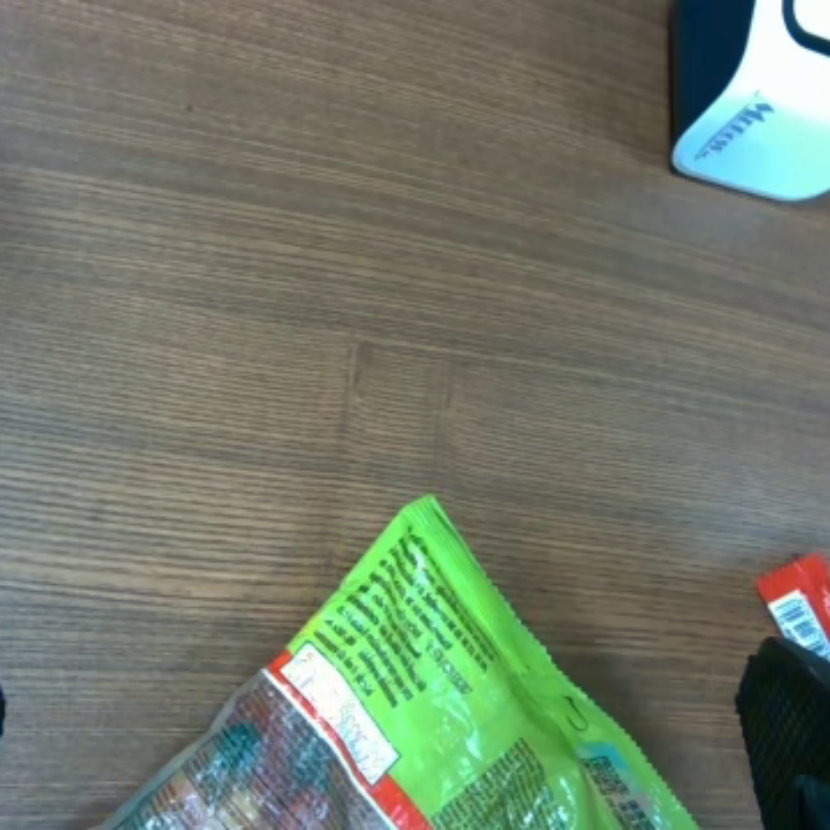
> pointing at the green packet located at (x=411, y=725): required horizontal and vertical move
1.1 cm to the right; 11.1 cm down
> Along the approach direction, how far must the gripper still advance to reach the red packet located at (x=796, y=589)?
17.5 cm
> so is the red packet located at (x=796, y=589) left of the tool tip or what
No
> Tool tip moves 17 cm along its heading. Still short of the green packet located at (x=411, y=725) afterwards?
No
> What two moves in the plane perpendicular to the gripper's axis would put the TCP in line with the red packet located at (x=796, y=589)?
17.4 cm to the right; 12.7 cm down
